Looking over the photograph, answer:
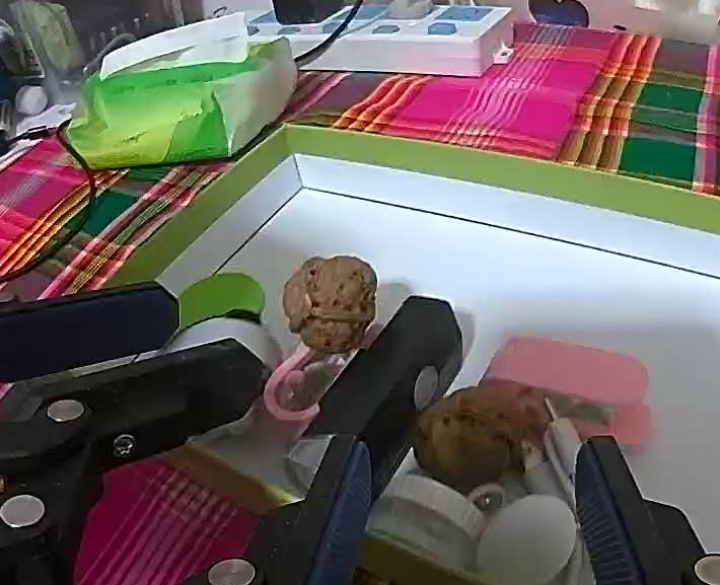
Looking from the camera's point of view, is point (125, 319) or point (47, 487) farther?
point (125, 319)

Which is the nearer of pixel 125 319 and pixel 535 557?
pixel 535 557

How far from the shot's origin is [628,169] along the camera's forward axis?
0.888ft

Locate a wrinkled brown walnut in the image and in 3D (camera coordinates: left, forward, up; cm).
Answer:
(471, 432), at (-2.7, 15.2, -3.5)

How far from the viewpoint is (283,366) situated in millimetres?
181

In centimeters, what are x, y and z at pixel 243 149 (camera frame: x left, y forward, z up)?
(6.8, 34.8, 8.1)

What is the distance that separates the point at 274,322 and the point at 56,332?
3.85 inches

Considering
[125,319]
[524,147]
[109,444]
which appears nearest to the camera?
[109,444]

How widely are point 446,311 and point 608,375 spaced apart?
5.2 cm

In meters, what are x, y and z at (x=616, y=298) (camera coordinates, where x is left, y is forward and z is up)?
(-0.090, 0.206, -0.002)

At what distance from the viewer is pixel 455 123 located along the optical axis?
0.330 meters

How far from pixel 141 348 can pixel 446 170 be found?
137 mm

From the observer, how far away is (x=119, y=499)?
0.187 m

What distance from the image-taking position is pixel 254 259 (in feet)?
0.864

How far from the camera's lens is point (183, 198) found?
32.2 cm

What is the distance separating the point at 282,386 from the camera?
181 mm

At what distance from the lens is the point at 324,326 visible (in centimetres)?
17.6

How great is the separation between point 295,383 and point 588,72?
291 millimetres
